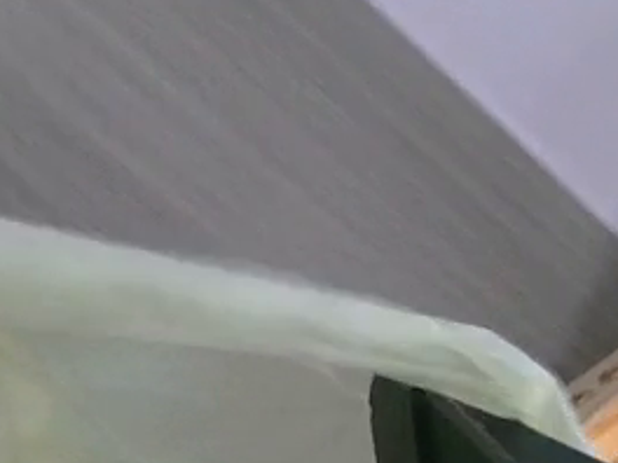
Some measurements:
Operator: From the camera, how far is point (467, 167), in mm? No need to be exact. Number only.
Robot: 413
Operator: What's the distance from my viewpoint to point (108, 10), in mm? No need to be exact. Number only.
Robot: 345
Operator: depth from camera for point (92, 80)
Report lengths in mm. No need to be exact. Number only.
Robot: 331
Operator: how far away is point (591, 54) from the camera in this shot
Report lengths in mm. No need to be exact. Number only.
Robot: 399
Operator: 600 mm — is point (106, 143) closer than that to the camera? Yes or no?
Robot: yes
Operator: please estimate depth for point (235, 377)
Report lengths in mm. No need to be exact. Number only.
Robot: 323
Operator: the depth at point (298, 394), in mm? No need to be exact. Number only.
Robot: 332
